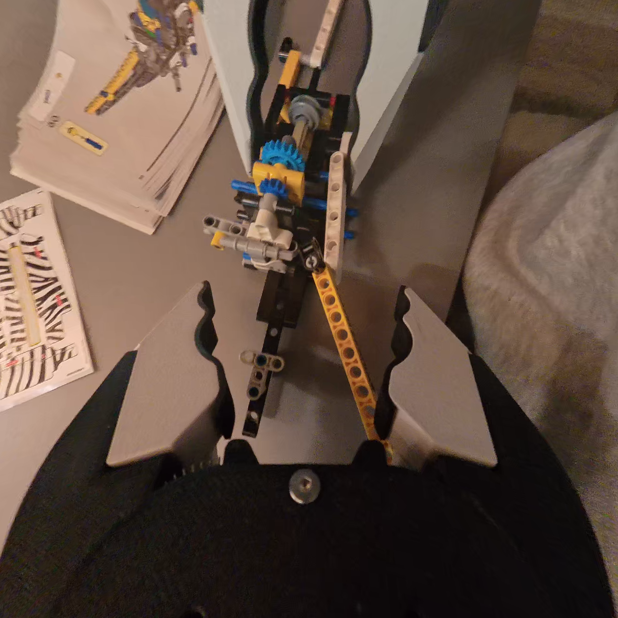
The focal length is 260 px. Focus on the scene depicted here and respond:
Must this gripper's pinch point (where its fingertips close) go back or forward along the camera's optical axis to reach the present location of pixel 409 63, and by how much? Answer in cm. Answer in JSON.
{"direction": "back", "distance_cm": 5.0}

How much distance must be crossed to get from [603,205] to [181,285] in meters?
0.236

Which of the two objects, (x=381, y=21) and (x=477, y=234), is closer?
(x=381, y=21)

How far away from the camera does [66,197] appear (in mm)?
190

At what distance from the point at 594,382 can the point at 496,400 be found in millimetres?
87

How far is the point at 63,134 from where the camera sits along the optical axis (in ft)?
0.643

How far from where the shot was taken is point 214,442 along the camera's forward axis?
6.9cm

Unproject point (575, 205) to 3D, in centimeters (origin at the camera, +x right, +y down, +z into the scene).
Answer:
(13.5, -5.3, 13.2)

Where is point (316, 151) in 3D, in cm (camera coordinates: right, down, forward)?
(0.4, -8.7, 14.2)

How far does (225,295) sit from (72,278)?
0.109 metres

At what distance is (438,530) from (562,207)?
17.2 cm

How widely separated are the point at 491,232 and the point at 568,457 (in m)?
0.130

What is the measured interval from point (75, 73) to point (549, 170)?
13.77 inches

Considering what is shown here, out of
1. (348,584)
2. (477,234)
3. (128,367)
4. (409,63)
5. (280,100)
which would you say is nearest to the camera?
(348,584)

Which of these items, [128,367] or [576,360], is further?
[576,360]

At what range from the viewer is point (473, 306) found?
15.9cm

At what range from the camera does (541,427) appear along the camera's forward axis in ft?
0.401

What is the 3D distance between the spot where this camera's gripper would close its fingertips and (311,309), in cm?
2.2

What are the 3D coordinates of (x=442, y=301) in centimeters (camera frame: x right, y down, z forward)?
(8.5, -0.5, 16.6)

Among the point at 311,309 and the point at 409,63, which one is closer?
the point at 409,63

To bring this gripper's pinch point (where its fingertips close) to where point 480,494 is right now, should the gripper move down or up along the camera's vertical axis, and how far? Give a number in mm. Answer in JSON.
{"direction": "down", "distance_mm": 52}

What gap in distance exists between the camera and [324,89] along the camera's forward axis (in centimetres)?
19.2

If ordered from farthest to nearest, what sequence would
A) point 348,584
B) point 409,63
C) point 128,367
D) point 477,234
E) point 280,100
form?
point 477,234
point 280,100
point 409,63
point 128,367
point 348,584

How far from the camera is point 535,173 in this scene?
0.176m

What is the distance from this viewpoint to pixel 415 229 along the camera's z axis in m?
0.174

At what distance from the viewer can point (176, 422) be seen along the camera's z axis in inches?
2.57

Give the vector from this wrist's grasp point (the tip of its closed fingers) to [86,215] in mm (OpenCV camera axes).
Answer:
(-160, -53, 34)
